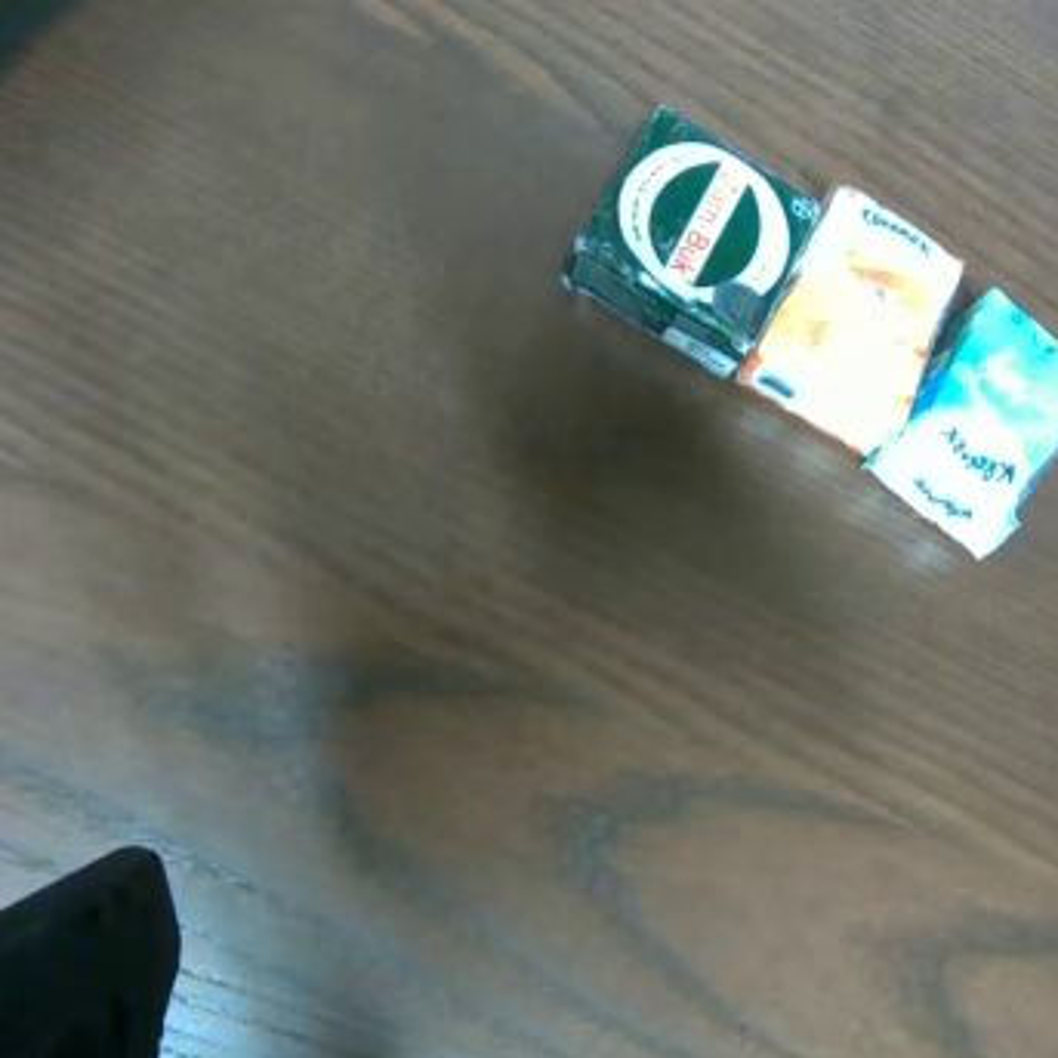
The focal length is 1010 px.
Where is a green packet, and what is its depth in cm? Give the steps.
Location: (692, 235)
Edge pixels: (609, 192), (777, 289)
Size in the image = sqrt((777 - 609)^2 + (289 - 192)^2) = 194 px
Real size ≈ 5.9 cm
Distance = focal length * real size / size in the image = 1010 * 5.9 / 194 = 30.7 cm
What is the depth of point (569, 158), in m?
0.33
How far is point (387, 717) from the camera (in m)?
0.27
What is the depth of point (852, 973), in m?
0.29
